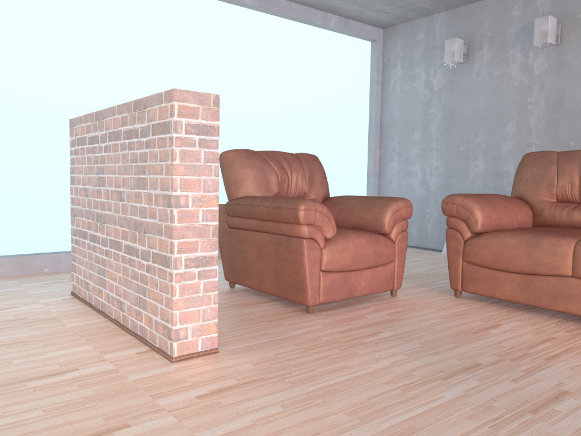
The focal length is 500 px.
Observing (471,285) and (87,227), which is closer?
(87,227)

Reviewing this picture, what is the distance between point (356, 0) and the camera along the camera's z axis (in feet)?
16.1

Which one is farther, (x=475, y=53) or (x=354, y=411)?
(x=475, y=53)

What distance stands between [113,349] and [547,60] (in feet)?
13.8

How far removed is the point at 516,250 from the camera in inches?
111

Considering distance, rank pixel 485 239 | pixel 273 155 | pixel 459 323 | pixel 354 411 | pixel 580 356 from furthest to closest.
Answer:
pixel 273 155, pixel 485 239, pixel 459 323, pixel 580 356, pixel 354 411

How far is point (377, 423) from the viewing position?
151 centimetres

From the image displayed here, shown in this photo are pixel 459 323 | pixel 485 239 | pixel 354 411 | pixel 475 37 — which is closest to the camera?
pixel 354 411

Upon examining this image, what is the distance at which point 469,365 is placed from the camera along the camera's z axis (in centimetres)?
200

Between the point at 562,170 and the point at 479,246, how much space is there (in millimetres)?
892

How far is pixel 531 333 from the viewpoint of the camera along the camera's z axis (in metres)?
2.44

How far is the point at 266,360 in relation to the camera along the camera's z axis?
2017 mm

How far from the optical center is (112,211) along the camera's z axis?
8.09 feet

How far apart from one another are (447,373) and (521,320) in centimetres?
99

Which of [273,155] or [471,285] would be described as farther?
[273,155]

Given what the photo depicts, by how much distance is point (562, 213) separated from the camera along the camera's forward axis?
10.5 ft

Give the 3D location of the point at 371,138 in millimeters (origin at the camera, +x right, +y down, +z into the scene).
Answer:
(948, -922, 5861)

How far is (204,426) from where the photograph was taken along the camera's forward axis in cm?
147

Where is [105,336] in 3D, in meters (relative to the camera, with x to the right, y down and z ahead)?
(-0.84, 0.54, 2.28)

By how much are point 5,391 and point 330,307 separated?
5.48ft

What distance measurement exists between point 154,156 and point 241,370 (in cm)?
92

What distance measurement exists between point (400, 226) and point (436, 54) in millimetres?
2881

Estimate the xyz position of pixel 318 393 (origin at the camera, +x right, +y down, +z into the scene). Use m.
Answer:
(0.09, 0.60, 1.71)
